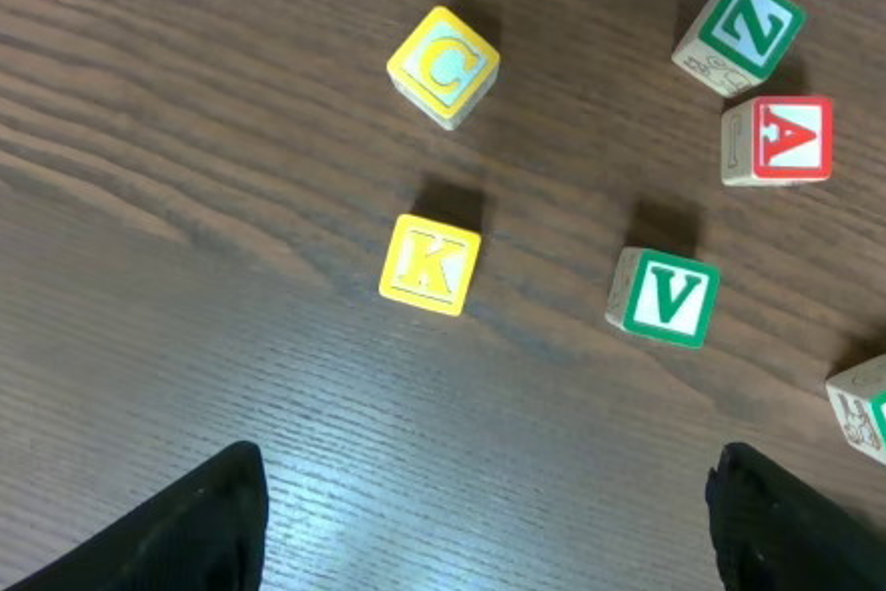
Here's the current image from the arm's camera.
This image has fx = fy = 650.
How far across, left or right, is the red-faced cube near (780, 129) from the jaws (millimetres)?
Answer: right by 106 mm
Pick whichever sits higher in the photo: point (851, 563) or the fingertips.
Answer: the fingertips
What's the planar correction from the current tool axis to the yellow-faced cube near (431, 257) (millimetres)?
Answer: left by 18 mm, down by 30 mm
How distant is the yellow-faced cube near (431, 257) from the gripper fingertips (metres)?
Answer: 0.137 m
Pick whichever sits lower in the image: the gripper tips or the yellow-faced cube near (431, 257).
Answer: the gripper tips
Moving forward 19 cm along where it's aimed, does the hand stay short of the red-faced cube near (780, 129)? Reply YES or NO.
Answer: NO
